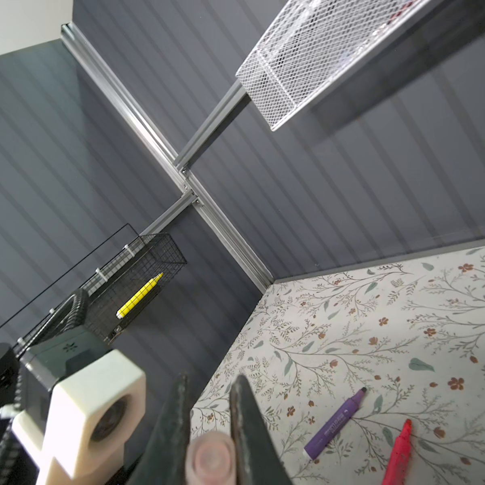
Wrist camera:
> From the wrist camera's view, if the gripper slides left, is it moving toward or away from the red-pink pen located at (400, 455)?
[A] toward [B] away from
[B] away from
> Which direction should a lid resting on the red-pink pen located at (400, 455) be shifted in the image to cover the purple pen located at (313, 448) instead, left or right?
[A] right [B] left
[B] left
